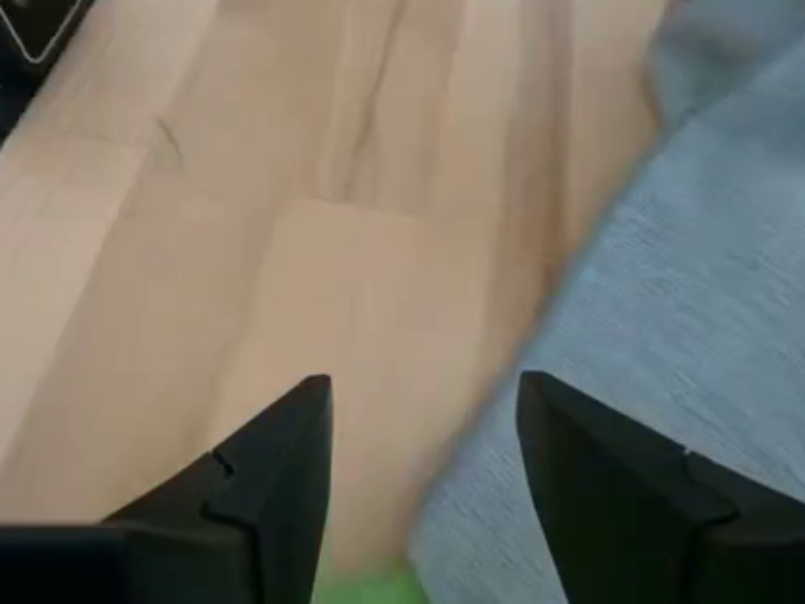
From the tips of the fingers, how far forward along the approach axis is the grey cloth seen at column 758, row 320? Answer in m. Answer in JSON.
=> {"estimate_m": 0.079}
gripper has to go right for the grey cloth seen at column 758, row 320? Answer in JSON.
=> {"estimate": true}
